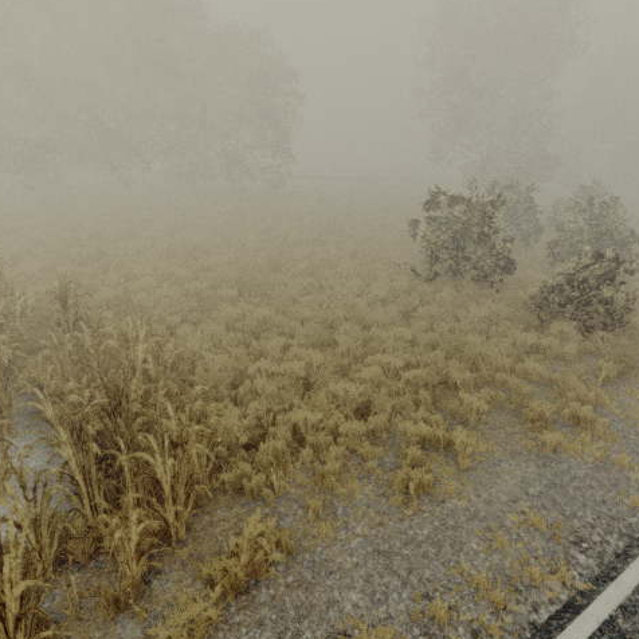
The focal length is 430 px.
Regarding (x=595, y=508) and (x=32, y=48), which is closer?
(x=595, y=508)

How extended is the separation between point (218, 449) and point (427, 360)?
16.0 feet

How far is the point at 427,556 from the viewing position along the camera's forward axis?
536cm

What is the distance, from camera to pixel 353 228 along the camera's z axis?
22.4 metres

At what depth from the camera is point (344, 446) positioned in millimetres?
6861

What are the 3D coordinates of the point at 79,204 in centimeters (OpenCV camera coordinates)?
(-1350, -663, 2476)

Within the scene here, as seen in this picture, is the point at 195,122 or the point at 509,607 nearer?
the point at 509,607

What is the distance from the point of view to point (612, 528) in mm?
5743

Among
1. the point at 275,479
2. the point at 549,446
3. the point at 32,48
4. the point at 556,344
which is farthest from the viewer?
the point at 32,48

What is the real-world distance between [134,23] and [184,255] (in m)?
18.4

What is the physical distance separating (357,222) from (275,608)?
22683 mm

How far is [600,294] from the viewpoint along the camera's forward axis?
34.9 ft

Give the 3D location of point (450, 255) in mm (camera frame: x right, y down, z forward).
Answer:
(4750, -2345, 15069)

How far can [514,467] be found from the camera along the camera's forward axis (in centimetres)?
677

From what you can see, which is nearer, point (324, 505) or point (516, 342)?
point (324, 505)

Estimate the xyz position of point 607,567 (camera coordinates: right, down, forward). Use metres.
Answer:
(3.44, 2.92, 5.19)

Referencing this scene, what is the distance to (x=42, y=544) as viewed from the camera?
16.3 ft

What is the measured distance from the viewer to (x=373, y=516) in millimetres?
5880

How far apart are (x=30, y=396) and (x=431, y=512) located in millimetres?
7415

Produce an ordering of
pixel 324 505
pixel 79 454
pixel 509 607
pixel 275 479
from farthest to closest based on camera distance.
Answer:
pixel 275 479 → pixel 324 505 → pixel 79 454 → pixel 509 607

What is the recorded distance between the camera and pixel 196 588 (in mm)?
4979
